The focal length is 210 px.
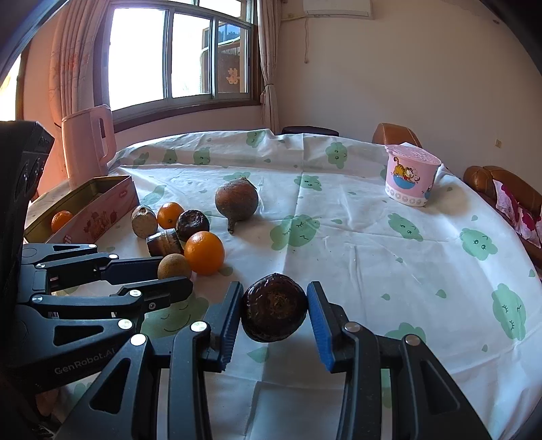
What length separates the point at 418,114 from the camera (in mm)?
1567

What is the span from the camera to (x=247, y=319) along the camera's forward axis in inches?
4.12

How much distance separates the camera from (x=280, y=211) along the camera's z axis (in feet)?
0.829

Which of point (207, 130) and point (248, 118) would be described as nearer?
point (207, 130)

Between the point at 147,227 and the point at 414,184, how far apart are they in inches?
14.77

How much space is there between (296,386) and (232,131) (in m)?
0.479

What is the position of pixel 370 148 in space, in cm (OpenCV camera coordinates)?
(20.4, -17.8, 37.7)

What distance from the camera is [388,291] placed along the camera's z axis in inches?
6.09

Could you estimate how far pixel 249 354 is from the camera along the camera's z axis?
0.114 m

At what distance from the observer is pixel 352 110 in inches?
75.66

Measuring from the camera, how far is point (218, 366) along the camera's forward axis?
0.064 meters

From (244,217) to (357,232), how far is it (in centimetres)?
13.1

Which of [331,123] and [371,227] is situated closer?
[371,227]

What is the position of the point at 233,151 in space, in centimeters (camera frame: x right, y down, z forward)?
(-8.2, -17.0, 40.6)

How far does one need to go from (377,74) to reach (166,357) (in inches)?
101.62

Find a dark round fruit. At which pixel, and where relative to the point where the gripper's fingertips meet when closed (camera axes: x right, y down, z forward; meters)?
[274, 308], offset (0.000, 0.004, -0.023)

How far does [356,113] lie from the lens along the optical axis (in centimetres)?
192.3

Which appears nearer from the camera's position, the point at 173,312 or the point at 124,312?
the point at 124,312
